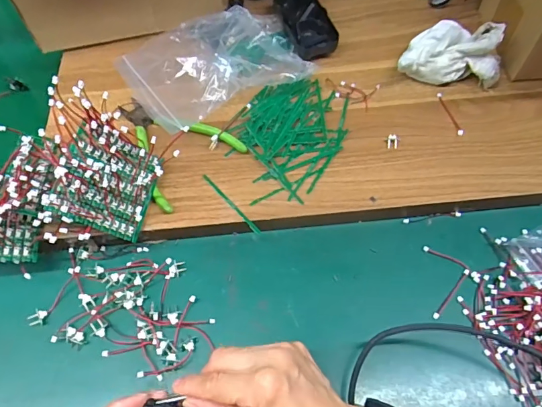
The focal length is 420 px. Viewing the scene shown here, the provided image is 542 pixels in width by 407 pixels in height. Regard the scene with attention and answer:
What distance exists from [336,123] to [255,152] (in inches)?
3.65

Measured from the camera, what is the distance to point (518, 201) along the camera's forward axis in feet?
1.37

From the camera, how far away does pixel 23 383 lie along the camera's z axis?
361 mm

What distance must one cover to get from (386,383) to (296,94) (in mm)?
302

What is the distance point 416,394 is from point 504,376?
0.250 ft

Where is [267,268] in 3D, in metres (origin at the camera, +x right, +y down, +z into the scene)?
(-0.003, 0.062, 0.403)

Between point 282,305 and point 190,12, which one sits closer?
point 282,305

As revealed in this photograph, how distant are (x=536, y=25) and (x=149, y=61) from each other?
416mm

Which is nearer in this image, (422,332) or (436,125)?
(422,332)

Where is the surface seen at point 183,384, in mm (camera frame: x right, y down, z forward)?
(-63, 130, 302)

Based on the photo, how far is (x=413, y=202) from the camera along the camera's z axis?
40.1 cm

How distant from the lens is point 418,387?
352mm

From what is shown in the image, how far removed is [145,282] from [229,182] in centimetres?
12.5

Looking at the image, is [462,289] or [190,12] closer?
[462,289]

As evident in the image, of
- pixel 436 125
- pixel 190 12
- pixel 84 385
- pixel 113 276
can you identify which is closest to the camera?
pixel 84 385

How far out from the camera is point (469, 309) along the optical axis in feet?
1.24

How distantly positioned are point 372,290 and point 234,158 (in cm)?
18.8

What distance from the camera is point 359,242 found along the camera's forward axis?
41.1cm

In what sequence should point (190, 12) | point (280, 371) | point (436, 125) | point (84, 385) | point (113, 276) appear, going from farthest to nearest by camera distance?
1. point (190, 12)
2. point (436, 125)
3. point (113, 276)
4. point (84, 385)
5. point (280, 371)

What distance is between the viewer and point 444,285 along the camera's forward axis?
389 millimetres

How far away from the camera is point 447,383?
35.2 cm

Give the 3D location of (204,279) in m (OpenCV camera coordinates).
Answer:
(-0.063, 0.072, 0.400)

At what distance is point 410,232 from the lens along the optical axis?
1.359ft
